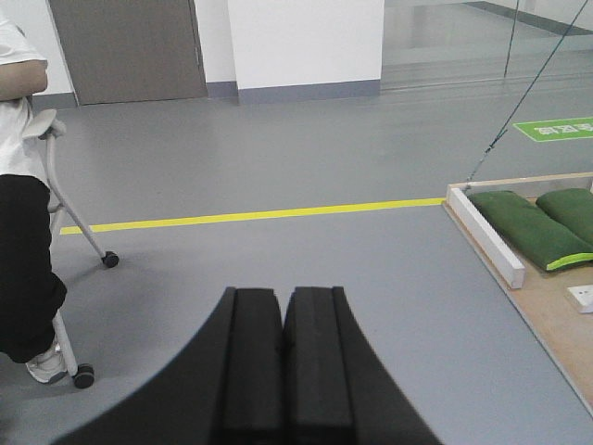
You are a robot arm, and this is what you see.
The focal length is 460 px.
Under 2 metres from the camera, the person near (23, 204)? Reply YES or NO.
YES
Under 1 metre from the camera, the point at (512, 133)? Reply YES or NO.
NO
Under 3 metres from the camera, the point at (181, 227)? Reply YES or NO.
YES
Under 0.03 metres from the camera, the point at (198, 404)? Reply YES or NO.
NO
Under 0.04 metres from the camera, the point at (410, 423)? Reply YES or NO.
NO
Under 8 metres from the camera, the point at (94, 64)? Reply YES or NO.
YES
